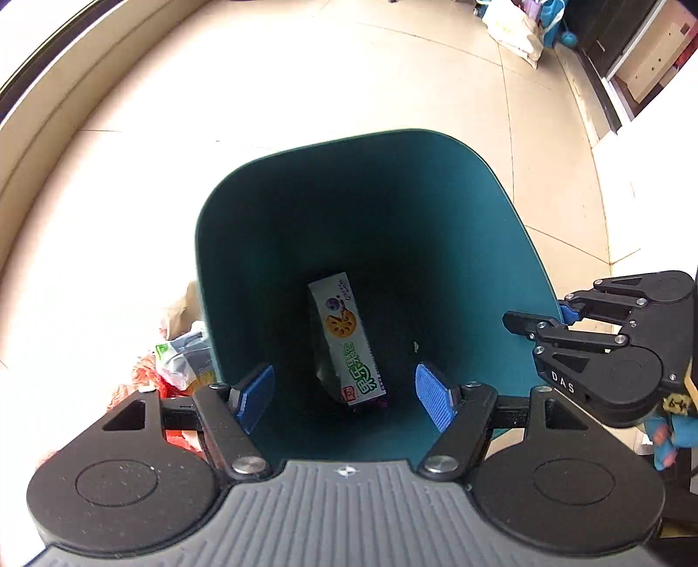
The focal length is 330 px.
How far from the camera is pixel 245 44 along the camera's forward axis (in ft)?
2.270

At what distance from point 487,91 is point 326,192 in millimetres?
751

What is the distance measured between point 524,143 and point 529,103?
8.56 inches

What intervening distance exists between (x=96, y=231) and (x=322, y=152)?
0.544 m

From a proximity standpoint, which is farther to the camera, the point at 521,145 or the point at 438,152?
the point at 521,145

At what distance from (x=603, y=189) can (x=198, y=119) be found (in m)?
1.015

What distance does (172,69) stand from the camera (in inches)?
25.49

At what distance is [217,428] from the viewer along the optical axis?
0.248 ft

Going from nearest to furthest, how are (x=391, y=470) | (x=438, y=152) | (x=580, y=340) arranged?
(x=391, y=470), (x=580, y=340), (x=438, y=152)

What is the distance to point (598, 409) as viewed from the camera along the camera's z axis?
0.389 feet

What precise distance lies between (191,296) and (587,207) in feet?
2.847

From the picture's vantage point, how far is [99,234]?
19.34 inches

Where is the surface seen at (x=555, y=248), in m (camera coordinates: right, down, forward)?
(0.423, -0.104, 0.571)

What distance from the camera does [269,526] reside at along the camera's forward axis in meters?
0.045

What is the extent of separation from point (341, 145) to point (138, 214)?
483mm

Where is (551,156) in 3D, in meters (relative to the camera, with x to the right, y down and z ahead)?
(0.511, -0.362, 0.657)

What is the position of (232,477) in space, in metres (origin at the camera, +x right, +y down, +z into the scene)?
(-0.024, 0.037, 0.058)

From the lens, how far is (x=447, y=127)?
2.085 ft

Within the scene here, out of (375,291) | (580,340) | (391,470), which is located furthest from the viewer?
(375,291)

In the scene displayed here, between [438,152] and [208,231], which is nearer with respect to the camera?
[208,231]

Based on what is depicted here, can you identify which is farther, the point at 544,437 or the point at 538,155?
the point at 538,155

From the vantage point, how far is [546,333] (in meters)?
0.181

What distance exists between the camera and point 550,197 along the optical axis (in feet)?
2.005
